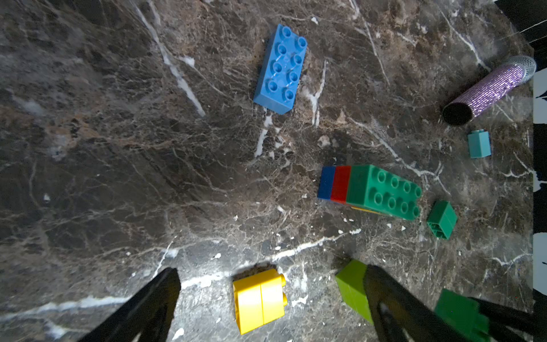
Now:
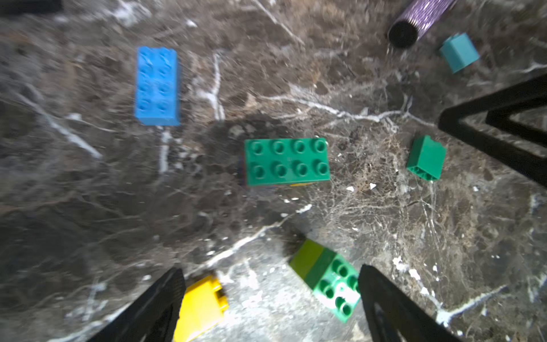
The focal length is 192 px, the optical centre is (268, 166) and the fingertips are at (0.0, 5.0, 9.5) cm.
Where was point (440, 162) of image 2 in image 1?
[452, 226]
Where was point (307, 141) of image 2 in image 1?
[399, 179]
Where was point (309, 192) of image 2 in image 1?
[362, 218]
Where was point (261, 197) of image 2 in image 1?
[328, 209]
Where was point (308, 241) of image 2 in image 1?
[355, 261]
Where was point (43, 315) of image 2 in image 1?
[105, 268]
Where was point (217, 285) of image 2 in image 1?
[284, 282]
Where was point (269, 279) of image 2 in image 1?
[316, 286]
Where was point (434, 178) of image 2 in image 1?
[444, 237]
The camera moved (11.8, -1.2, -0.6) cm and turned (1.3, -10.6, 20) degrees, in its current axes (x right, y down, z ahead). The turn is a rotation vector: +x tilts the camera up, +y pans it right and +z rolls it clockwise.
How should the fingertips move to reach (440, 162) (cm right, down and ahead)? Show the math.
Same point in image 1: (452, 226)
Lens distortion: small
Without the rotation = (452, 226) rotated by (-1.3, 10.6, -20) degrees = (551, 155)
Shift in x = 551 - 440 = 111 px
Pixels from centre = 551 - 268 = 283 px
Depth = (focal length * move right - pixels from centre * move ahead) / shift = (192 * 11.8 - 283 * (-0.6)) / 111 = (2265.6 - (-169.8)) / 111 = 2435.4 / 111 = 21.9 cm
Right of the camera: about 19.7 cm
Down from the camera: about -0.3 cm
Offset = (right, down, depth) - fingertips = (19.7, -0.3, 21.9) - (0.0, 5.0, 9.5) = (19.7, -5.3, 12.4) cm
Between the fingers? no
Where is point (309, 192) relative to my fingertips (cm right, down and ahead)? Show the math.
Same point in image 1: (362, 218)
Lens distortion: small
Without the rotation = (362, 218) rotated by (-1.3, 10.6, -20) degrees = (426, 183)
Shift in x = 426 - 309 = 117 px
Pixels from centre = 426 - 268 = 158 px
Depth = (focal length * move right - pixels from centre * move ahead) / shift = (192 * 11.8 - 158 * (-0.6)) / 117 = (2265.6 - (-94.8)) / 117 = 2360.4 / 117 = 20.2 cm
Right of the camera = (x - centre x) * depth / focal length = (309 - 268) * 20.2 / 192 = 4.3 cm
Down from the camera = (y - centre y) * depth / focal length = (192 - 166) * 20.2 / 192 = 2.7 cm
Offset = (right, down, depth) - fingertips = (4.3, 2.7, 20.2) - (0.0, 5.0, 9.5) = (4.3, -2.3, 10.7) cm
Between the fingers? no
